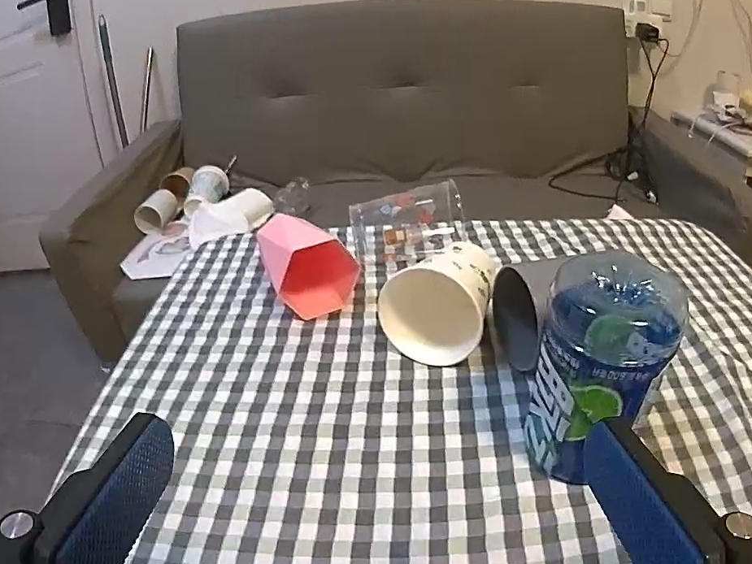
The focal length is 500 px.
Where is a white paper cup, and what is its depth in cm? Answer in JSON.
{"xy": [436, 304], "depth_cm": 32.4}
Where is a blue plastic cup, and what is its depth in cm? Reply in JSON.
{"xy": [601, 361], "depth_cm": 19.9}
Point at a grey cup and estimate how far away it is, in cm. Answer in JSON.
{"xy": [516, 314], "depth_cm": 33.5}
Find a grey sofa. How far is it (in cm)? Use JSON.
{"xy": [406, 109], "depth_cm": 116.4}
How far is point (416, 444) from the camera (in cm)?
27.7
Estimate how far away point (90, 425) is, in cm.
29.0
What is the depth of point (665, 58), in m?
1.171
